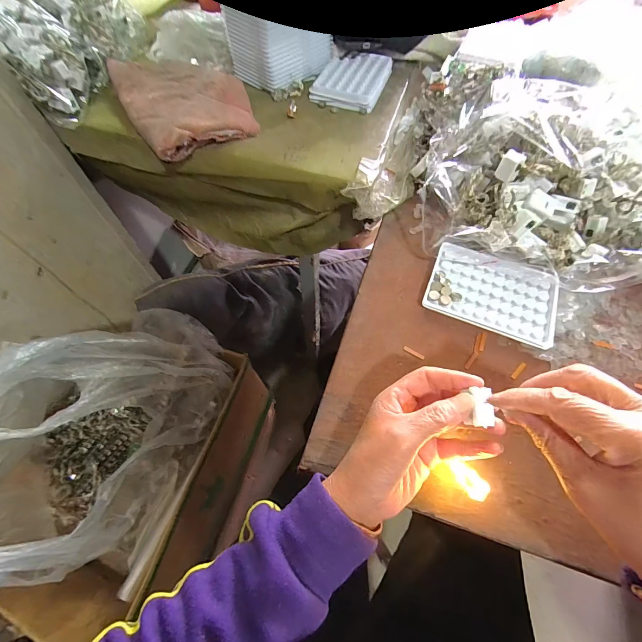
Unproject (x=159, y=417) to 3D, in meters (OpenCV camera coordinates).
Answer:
(-0.265, 0.158, 0.545)

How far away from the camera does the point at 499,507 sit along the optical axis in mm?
267

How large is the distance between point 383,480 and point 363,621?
31.7 centimetres

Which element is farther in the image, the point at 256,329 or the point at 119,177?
the point at 256,329

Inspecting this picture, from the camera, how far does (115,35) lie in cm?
47.1

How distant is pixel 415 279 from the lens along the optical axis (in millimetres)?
374

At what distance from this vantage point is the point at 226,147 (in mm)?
422

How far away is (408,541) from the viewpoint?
459mm

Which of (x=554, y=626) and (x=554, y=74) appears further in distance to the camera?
(x=554, y=626)

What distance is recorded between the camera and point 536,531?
261 mm

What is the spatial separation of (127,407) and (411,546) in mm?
482

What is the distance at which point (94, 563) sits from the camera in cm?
51.3

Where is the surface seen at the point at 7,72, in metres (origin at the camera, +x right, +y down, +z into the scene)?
(-0.376, -0.297, 0.399)

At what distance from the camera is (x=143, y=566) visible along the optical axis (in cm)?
45.4

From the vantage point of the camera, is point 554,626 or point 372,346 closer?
point 372,346

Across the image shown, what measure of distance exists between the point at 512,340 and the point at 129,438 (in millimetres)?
589

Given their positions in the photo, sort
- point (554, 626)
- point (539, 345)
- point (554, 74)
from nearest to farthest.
1. point (539, 345)
2. point (554, 74)
3. point (554, 626)

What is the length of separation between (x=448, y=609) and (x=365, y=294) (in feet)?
1.314

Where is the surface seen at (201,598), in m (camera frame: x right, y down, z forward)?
(-0.079, 0.184, 0.221)

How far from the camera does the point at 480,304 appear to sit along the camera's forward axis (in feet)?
1.154

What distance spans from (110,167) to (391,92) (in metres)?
0.439

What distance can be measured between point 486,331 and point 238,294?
557 millimetres

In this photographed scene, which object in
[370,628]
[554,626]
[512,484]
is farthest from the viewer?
[554,626]
